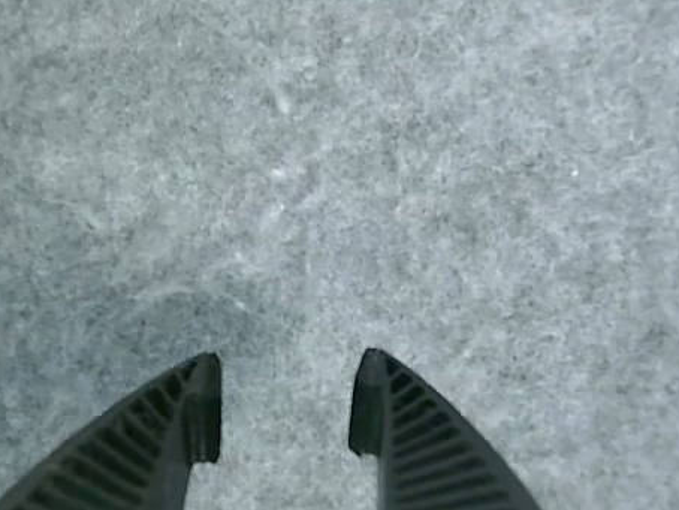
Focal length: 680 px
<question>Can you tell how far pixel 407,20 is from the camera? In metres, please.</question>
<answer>About 0.17 m.</answer>
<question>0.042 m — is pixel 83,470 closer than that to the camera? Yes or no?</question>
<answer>No.</answer>
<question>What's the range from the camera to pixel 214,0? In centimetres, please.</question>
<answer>Pixel 214,0 sits about 17 cm away.</answer>
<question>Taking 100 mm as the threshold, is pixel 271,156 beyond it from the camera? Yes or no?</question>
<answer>Yes.</answer>
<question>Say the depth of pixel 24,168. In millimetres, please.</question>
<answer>About 170 mm from the camera.</answer>
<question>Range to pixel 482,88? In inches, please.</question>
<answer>That's 7 in.</answer>
